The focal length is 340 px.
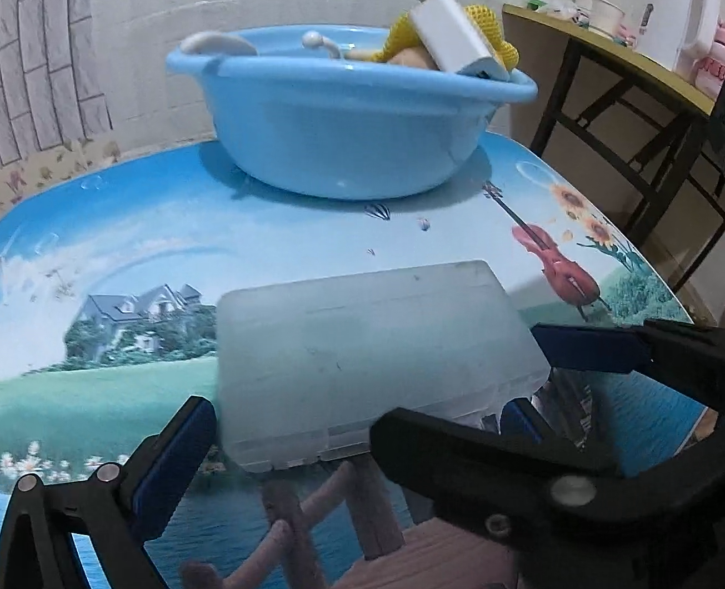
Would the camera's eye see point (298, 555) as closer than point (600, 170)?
Yes

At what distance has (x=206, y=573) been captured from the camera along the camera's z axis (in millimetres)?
75

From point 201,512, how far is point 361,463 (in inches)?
2.37

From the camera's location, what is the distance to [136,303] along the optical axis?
0.143 metres

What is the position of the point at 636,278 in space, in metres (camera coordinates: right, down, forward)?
(0.216, -0.014, 0.205)

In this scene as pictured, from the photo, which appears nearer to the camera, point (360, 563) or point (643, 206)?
point (360, 563)

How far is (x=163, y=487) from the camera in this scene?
0.206ft

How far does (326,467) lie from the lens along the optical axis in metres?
0.107

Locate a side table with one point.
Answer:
(616, 62)

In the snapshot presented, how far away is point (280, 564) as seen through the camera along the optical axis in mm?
82

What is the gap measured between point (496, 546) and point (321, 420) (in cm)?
8.0

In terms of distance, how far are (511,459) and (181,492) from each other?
0.080m

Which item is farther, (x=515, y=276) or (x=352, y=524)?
(x=515, y=276)

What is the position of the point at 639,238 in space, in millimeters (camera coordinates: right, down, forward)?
(583, -121, 536)

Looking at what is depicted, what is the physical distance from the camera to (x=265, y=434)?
0.286 ft

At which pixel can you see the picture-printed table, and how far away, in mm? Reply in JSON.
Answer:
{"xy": [94, 395], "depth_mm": 109}

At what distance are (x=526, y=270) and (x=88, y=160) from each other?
88.7 cm

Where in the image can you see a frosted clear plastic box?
[377,351]

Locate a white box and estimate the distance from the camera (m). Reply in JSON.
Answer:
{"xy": [458, 37], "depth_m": 0.115}

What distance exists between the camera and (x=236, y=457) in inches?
3.35

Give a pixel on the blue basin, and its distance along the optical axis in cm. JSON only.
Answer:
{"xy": [349, 112], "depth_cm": 14.0}

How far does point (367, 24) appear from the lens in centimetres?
54.6

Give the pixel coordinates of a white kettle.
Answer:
(683, 18)
